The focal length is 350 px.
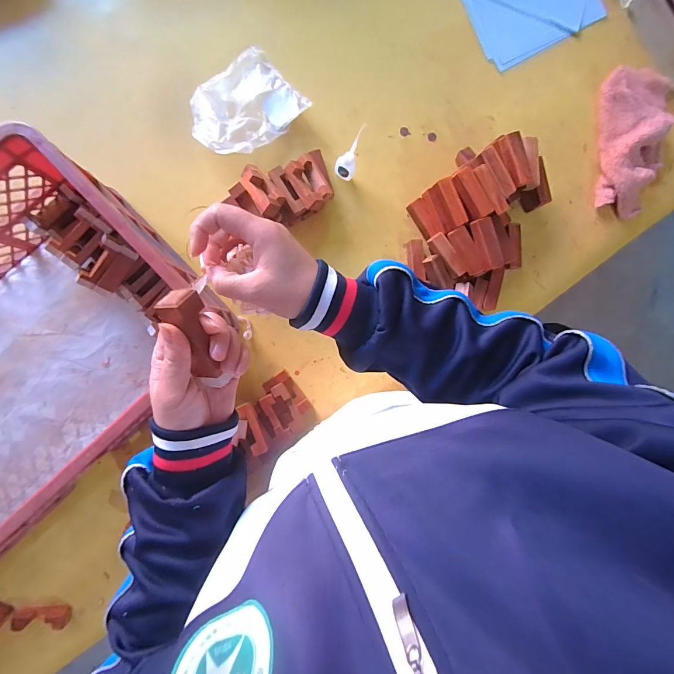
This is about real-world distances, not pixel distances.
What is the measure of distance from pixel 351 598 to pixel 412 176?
0.595 m

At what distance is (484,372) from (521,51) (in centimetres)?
64.2

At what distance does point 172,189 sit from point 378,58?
420 millimetres

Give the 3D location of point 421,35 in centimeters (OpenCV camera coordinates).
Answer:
(14.3, -51.9, 59.5)

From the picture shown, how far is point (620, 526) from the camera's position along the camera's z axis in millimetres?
157

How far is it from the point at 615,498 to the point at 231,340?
243 mm

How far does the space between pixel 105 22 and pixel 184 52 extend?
0.118 m

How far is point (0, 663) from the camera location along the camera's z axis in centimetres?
53.6

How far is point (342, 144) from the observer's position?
22.38 inches

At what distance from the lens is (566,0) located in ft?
2.034

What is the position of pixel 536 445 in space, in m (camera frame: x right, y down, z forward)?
(0.108, 0.059, 0.196)

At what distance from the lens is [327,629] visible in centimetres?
17.7

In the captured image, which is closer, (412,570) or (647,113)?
(412,570)

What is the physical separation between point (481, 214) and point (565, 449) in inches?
17.03

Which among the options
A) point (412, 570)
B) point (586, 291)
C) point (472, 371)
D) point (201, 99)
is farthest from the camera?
point (586, 291)

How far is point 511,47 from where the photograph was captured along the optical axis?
61.1cm

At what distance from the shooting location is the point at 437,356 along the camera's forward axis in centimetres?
29.1

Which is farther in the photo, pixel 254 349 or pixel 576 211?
pixel 576 211

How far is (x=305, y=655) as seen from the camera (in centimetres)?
16.7

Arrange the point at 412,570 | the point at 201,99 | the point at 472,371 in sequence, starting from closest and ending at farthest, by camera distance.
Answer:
the point at 412,570 → the point at 472,371 → the point at 201,99

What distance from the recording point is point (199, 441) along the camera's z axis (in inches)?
10.55

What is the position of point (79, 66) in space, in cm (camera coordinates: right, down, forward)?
(-39.9, -41.7, 50.8)

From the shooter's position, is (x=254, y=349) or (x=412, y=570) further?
(x=254, y=349)
